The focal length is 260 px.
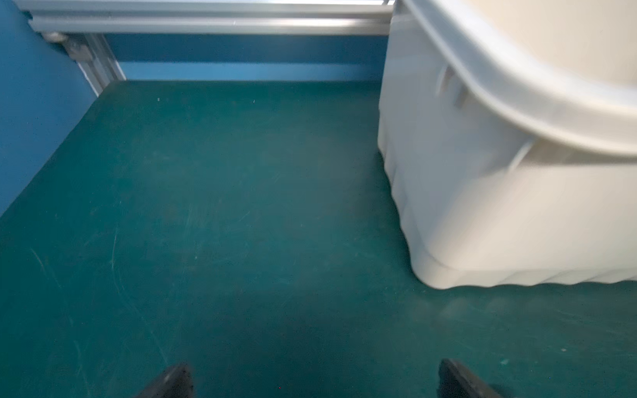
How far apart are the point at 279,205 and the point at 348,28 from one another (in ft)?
0.66

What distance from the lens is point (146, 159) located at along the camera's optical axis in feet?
0.82

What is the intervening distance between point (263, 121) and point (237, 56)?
10.6 centimetres

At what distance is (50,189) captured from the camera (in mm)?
224

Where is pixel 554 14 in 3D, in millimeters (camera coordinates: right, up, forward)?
(172, 125, 204)

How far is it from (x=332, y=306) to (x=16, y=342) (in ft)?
0.65

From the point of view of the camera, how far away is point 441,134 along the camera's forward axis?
129 millimetres

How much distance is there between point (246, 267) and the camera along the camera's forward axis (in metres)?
0.18

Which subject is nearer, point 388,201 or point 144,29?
point 388,201

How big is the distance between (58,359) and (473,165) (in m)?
0.24

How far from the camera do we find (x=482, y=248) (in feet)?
0.43

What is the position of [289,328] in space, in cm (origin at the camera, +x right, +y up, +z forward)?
(-1.8, -7.7, 16.0)

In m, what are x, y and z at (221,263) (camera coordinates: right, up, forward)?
(-0.071, -0.045, 0.186)

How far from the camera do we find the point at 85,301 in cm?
16.6

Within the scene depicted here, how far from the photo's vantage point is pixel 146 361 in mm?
146

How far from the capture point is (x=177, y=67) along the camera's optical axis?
0.34 metres

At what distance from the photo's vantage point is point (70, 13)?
27.6cm

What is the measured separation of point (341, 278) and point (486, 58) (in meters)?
0.14

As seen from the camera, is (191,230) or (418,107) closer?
(418,107)

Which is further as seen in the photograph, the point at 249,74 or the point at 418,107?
the point at 249,74

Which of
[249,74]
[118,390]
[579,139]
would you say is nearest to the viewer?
[579,139]

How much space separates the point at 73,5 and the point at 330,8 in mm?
256

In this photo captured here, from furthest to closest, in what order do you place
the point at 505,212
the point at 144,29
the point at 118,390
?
1. the point at 144,29
2. the point at 118,390
3. the point at 505,212
